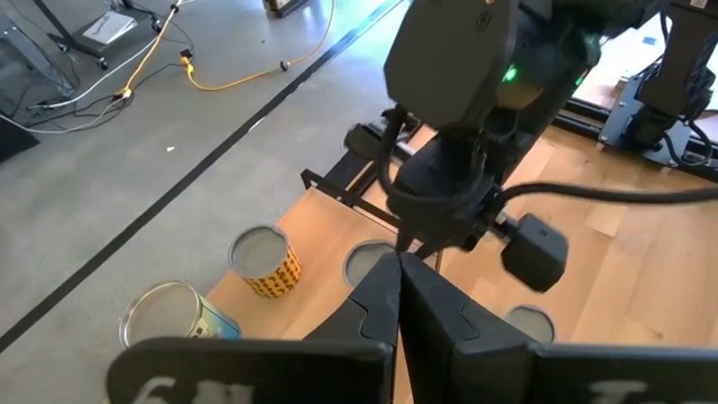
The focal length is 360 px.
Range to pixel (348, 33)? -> 2.53 m
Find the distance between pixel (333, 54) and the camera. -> 2.40 m
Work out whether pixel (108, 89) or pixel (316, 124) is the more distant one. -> Pixel (108, 89)
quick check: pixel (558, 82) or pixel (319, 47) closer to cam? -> Pixel (558, 82)
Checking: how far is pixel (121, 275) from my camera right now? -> 1.61 m
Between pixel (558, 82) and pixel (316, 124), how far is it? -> 1.90 m
